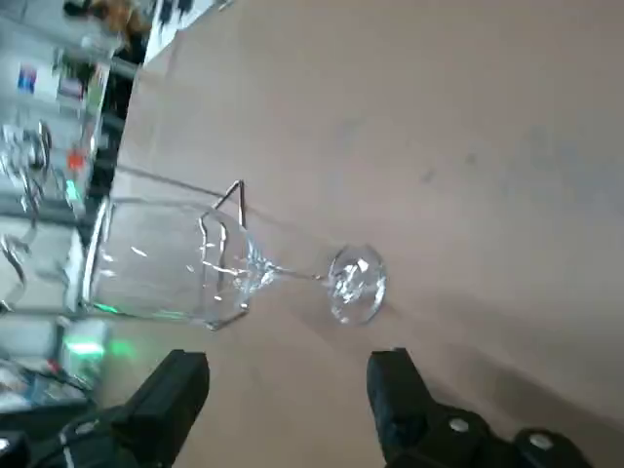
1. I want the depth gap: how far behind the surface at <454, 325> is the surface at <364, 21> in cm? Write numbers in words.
Thirteen centimetres
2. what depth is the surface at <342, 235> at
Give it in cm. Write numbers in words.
Thirty-five centimetres
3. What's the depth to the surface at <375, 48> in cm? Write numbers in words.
Thirty-five centimetres
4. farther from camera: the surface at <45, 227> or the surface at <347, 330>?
The surface at <45, 227>
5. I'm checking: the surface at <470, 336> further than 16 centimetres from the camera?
Yes
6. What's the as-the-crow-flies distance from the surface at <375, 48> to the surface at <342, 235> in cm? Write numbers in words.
Eighteen centimetres
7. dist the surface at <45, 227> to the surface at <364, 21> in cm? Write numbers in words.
Five hundred thirty-eight centimetres
